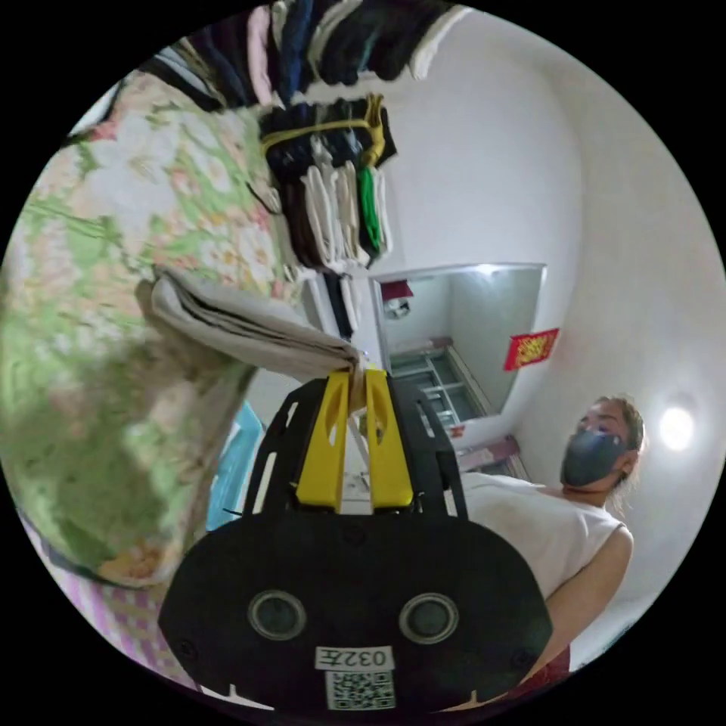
deeper of the surface at (x=345, y=252) and the surface at (x=463, y=234):
the surface at (x=463, y=234)
distance from the surface at (x=304, y=453) to the surface at (x=368, y=286):
153.7 cm
depth at the surface at (x=304, y=453):
7.4 cm
the surface at (x=421, y=488) distance from viewpoint:
6.4 cm
the surface at (x=368, y=286) z-depth:
147.2 cm
3D dist the surface at (x=433, y=263) to the surface at (x=421, y=488):
157.0 cm
